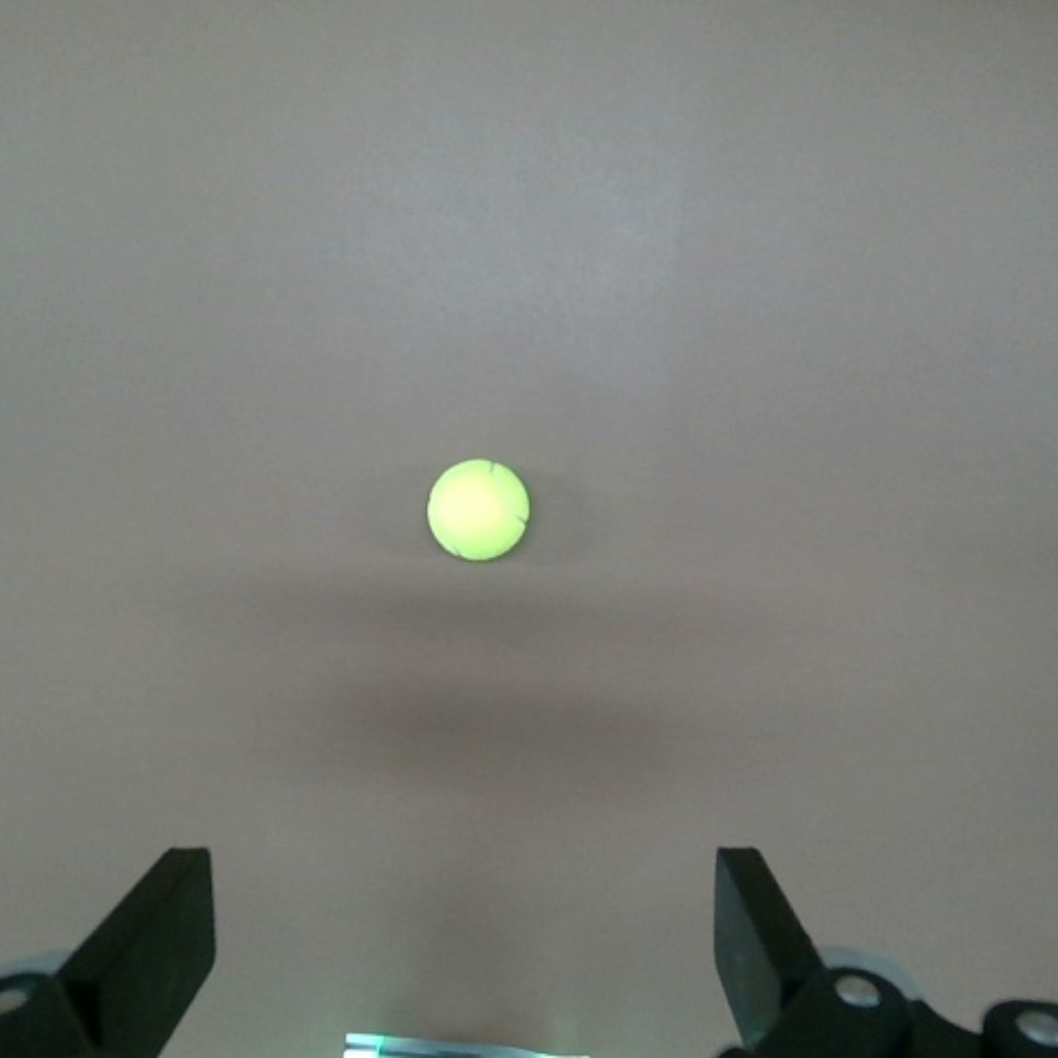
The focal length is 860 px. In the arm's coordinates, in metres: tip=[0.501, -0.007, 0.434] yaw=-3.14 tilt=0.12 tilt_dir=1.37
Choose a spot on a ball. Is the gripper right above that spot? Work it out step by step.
Ball: pixel (481, 508)
Where the gripper would land: (519, 505)
Error right in the image: about -0.025 m
Error up in the image: about 0.000 m
Image right, in the arm's axes = (cos(yaw), sin(yaw)) = (cos(-3.14), sin(-3.14)) = (-1.000, -0.002)
Image up, in the arm's axes = (-sin(yaw), cos(yaw)) = (0.002, -1.000)
Move = error right * image right + error up * image up = -0.025 * (-1.000, -0.002) + 0.000 * (0.002, -1.000) = (0.025, 0.000) m
New position = tip + move = (0.501, -0.007) + (0.025, 0.000) = (0.526, -0.007) m
Length of the move = sqrt(0.025^2 + 0.000^2) = 0.025 m
Lined up (within 0.02 m)? 0.025 >= 0.02, so no
